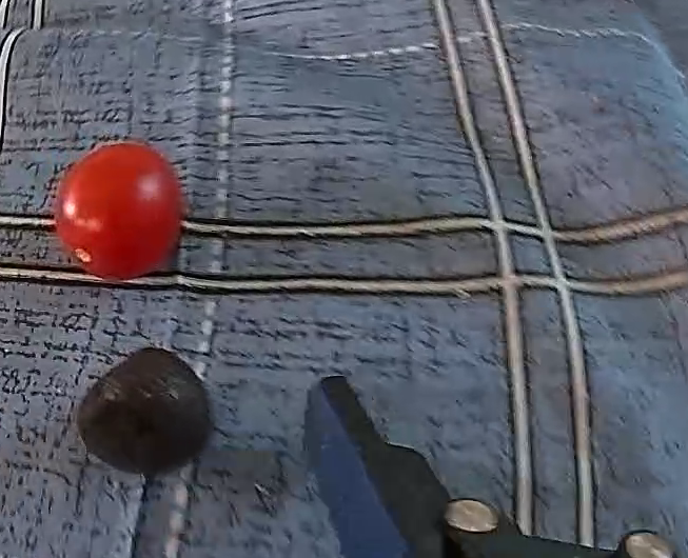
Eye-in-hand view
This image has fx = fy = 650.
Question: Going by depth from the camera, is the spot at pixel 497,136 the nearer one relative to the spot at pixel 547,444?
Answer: Nope

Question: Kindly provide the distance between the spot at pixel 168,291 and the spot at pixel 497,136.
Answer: 99mm

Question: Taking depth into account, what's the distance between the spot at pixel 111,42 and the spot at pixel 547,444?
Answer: 164mm

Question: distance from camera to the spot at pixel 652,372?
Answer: 143mm

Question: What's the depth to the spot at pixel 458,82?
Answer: 186mm

